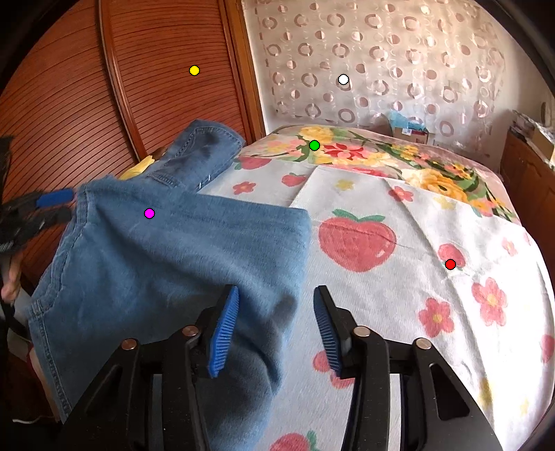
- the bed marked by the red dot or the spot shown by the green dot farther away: the spot shown by the green dot
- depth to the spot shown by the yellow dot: 72.1 cm
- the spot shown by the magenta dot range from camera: 18.6 cm
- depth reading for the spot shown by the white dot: 137.6 cm
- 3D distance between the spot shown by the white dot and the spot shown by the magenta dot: 192.2 cm
